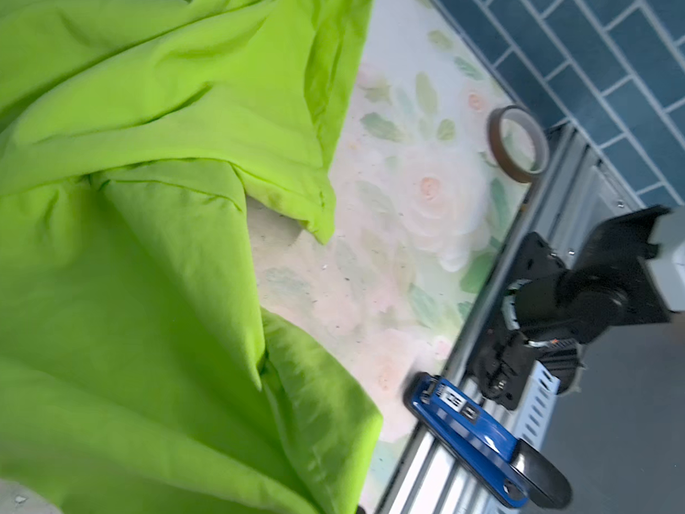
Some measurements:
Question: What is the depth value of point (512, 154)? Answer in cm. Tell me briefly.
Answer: 48.9 centimeters, roughly.

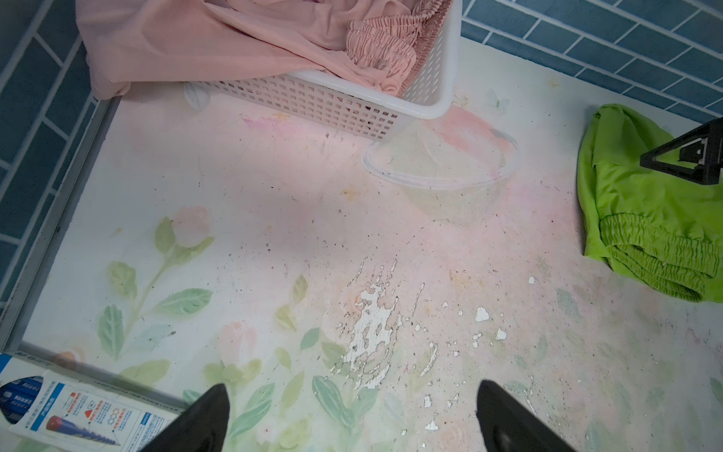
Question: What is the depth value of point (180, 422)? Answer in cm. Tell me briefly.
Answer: 7.4 centimeters, roughly.

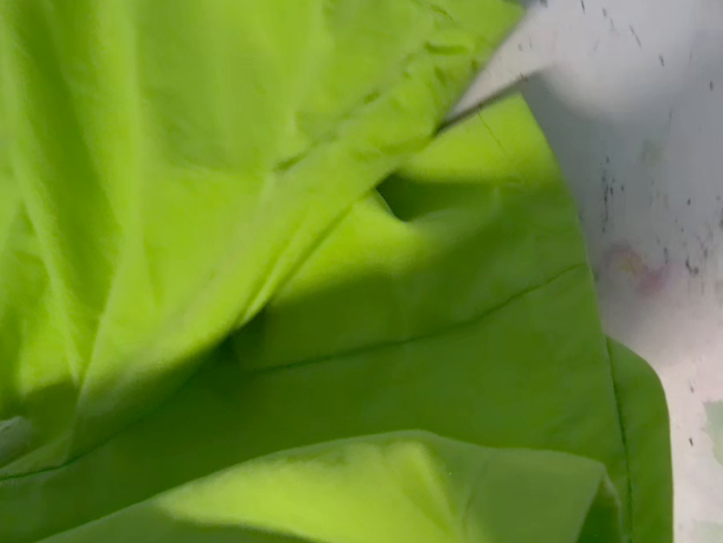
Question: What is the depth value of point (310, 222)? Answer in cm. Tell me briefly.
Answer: 25.7 centimeters, roughly.

